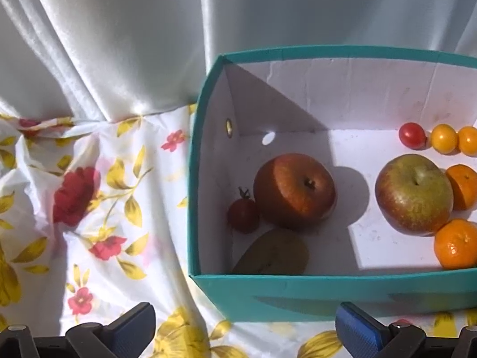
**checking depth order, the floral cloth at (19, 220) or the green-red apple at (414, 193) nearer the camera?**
green-red apple

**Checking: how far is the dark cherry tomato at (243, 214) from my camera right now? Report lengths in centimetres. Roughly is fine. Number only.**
28

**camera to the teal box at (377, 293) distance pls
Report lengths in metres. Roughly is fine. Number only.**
0.18

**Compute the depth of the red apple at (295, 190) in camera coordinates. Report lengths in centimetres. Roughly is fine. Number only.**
25

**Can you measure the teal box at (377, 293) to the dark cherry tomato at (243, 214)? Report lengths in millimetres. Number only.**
139

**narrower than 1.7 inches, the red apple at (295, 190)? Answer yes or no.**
no

